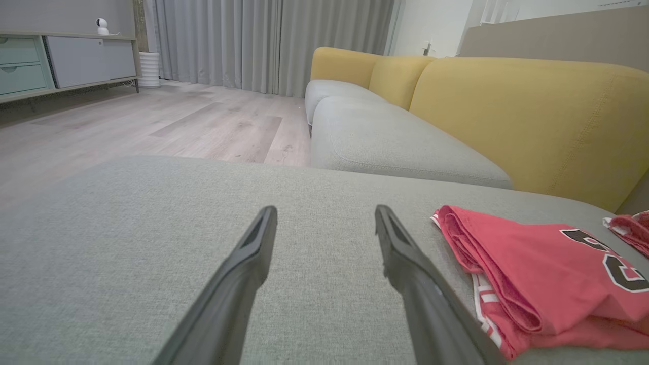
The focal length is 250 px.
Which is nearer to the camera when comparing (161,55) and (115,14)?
(115,14)

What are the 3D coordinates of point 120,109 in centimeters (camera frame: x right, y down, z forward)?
(-156.7, -64.2, 185.0)

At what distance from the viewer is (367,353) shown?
0.569 feet

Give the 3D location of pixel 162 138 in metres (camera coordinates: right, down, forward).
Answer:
(-0.961, -0.327, 1.453)

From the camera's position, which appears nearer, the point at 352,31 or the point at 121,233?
the point at 121,233

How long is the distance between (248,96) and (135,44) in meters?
1.180

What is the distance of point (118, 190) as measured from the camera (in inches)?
12.19

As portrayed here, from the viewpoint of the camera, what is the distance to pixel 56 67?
4.910ft

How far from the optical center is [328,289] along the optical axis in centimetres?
21.3

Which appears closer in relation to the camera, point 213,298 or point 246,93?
point 213,298

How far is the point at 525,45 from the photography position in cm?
110.8

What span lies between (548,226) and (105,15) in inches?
134.16

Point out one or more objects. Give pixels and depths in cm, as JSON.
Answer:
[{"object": "garment", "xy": [547, 279], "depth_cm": 21.5}]

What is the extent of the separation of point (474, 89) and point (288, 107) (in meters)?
2.112

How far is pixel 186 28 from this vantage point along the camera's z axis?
121.22 inches

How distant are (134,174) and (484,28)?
1.859 meters

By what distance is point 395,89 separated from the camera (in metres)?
1.828

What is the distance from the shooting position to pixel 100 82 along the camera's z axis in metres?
1.901
